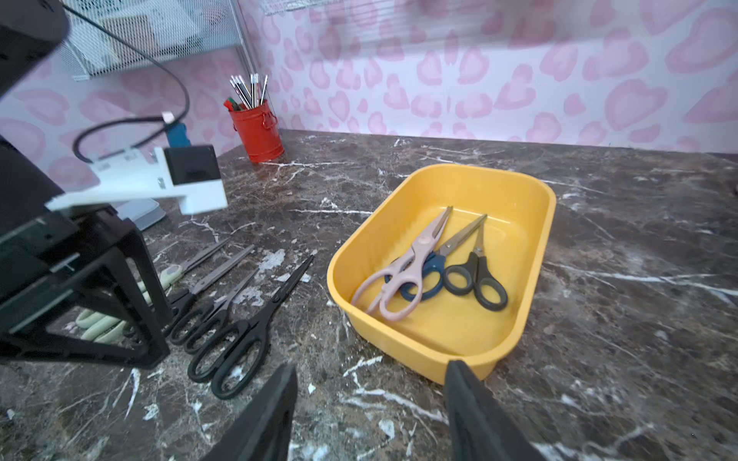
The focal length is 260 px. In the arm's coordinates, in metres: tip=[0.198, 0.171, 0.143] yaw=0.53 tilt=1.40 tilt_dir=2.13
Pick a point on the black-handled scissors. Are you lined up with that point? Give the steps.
Black-handled scissors: pixel (475, 272)
Spot straight below the gripper: below the picture
Gap right in the picture ≈ 0.099 m
Gap up in the picture ≈ 0.154 m
Picture right, in the arm's axes = (cos(yaw), sin(yaw)) = (cos(0.53), sin(0.53)) = (0.863, 0.506)
Picture up, in the arm's axes = (-sin(yaw), cos(yaw)) = (-0.506, 0.863)
Move = gap right × picture right + gap up × picture up = 0.099 × (0.863, 0.506) + 0.154 × (-0.506, 0.863) = (0.008, 0.183) m
New position = tip + move = (0.198, 0.171) + (0.008, 0.183) = (0.206, 0.354) m
Distance to move = √(0.008² + 0.183²) = 0.183 m
Lined up (within 0.02 m)? 0.183 ≥ 0.02, so no
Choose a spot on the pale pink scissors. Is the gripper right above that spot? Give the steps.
Pale pink scissors: pixel (403, 269)
Spot straight below the gripper: below the picture
Gap right in the picture ≈ 0.023 m
Gap up in the picture ≈ 0.164 m
Picture right, in the arm's axes = (cos(yaw), sin(yaw)) = (cos(0.53), sin(0.53)) = (0.863, 0.506)
Picture up, in the arm's axes = (-sin(yaw), cos(yaw)) = (-0.506, 0.863)
Move = gap right × picture right + gap up × picture up = 0.023 × (0.863, 0.506) + 0.164 × (-0.506, 0.863) = (-0.063, 0.153) m
New position = tip + move = (0.198, 0.171) + (-0.063, 0.153) = (0.135, 0.324) m
Distance to move = √((-0.063)² + 0.153²) = 0.165 m
Lined up (within 0.02 m)? 0.165 ≥ 0.02, so no
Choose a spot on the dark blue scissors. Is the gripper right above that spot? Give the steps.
Dark blue scissors: pixel (434, 264)
Spot straight below the gripper: below the picture
Gap right in the picture ≈ 0.059 m
Gap up in the picture ≈ 0.170 m
Picture right, in the arm's axes = (cos(yaw), sin(yaw)) = (cos(0.53), sin(0.53)) = (0.863, 0.506)
Picture up, in the arm's axes = (-sin(yaw), cos(yaw)) = (-0.506, 0.863)
Move = gap right × picture right + gap up × picture up = 0.059 × (0.863, 0.506) + 0.170 × (-0.506, 0.863) = (-0.035, 0.177) m
New position = tip + move = (0.198, 0.171) + (-0.035, 0.177) = (0.163, 0.348) m
Distance to move = √((-0.035)² + 0.177²) = 0.180 m
Lined up (within 0.02 m)? 0.180 ≥ 0.02, so no
